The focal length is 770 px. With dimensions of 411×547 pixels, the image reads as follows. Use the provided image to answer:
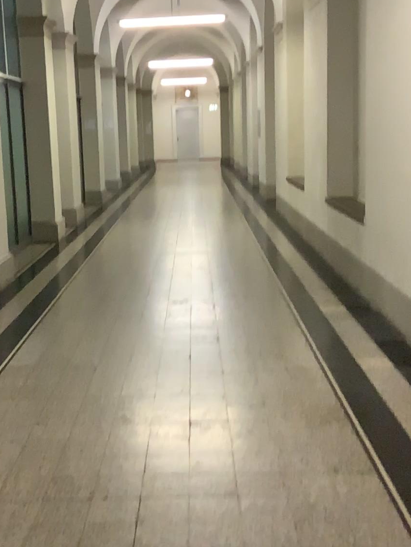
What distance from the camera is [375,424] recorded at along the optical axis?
155 inches

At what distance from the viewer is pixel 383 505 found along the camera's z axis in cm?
314

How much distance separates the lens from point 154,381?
4576mm

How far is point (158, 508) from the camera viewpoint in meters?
3.11

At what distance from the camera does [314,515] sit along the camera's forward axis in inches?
120

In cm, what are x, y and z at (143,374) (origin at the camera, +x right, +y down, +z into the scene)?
(-38, 61, 470)

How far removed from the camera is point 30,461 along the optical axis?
3.56 meters

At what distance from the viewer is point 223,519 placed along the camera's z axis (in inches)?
119

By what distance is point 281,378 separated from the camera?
462 centimetres

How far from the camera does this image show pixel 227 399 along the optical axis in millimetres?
4296
